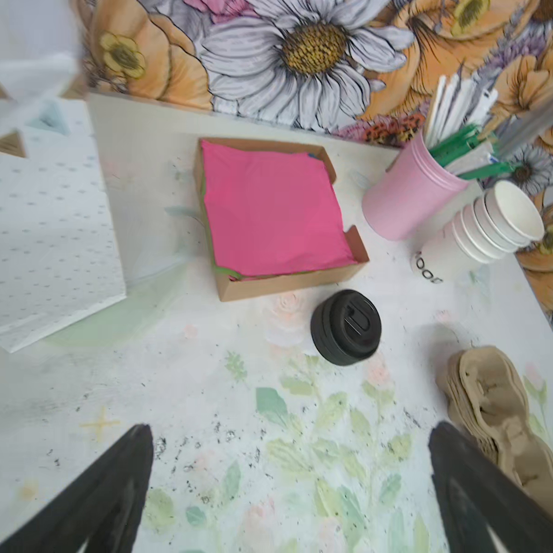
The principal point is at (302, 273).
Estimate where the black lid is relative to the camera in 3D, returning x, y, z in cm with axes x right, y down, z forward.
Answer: 6.3, 7.0, 38.7
